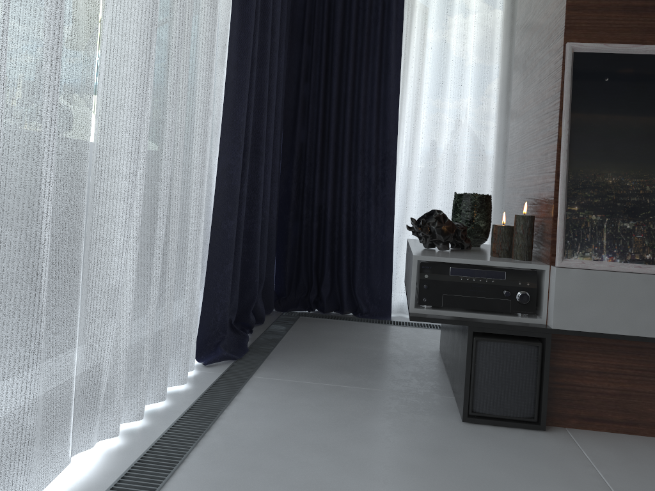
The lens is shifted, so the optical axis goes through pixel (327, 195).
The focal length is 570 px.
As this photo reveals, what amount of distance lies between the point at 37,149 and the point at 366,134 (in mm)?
2376

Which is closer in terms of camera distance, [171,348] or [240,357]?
[171,348]

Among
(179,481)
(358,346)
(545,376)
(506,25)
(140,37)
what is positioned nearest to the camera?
(179,481)

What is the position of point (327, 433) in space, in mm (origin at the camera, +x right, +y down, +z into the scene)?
(-1, 681, 1610)

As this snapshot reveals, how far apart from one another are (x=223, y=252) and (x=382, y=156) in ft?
4.38

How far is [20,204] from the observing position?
3.43 feet

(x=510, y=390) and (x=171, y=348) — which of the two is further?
(x=171, y=348)

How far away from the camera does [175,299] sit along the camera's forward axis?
1.88 meters

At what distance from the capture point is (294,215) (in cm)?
331

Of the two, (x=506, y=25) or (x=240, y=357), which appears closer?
(x=240, y=357)

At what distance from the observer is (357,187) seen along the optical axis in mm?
3257

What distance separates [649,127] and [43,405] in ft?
5.88

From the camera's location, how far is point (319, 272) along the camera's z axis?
3346 millimetres

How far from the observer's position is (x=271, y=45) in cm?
277

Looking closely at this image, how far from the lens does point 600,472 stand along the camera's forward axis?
4.85 ft

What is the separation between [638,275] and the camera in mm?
1697

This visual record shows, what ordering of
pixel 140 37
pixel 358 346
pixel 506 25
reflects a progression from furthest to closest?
1. pixel 506 25
2. pixel 358 346
3. pixel 140 37

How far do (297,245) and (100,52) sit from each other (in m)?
2.21

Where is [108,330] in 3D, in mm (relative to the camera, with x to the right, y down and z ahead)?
(-533, 329, 1375)

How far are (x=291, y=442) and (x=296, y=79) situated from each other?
2248 mm

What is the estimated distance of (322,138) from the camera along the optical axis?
328 centimetres

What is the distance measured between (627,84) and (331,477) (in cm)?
143

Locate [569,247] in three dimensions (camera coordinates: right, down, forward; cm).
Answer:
(74, 16, 174)
